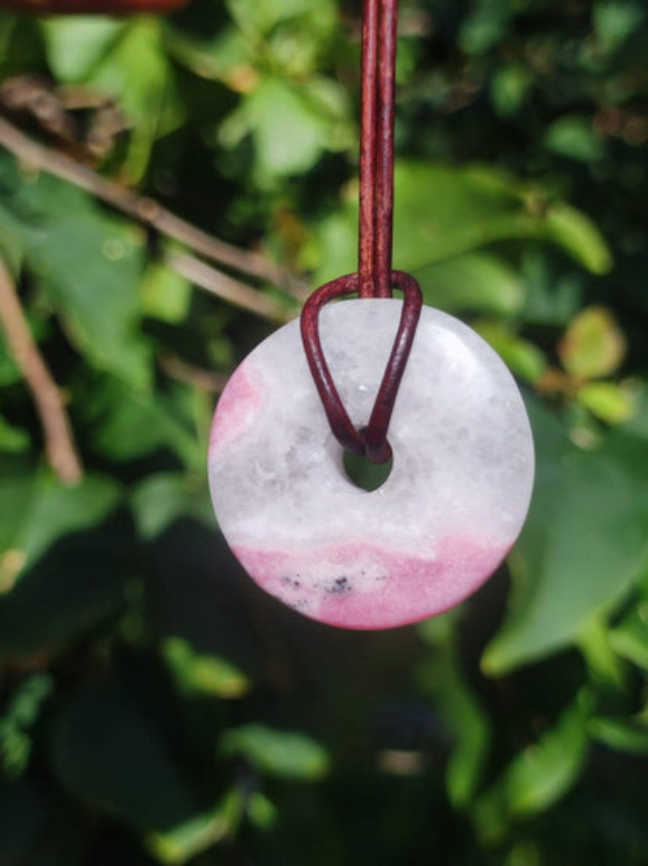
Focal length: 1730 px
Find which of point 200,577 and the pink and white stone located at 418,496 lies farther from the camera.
point 200,577

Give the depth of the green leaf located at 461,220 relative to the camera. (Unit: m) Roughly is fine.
0.33 meters

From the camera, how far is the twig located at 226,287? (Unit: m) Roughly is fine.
0.35 meters

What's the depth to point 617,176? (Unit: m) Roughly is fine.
0.43 meters

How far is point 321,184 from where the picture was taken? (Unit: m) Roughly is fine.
0.38 meters

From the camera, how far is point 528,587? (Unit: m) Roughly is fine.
0.30 meters

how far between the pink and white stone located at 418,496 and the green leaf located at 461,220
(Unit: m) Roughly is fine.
0.12 meters

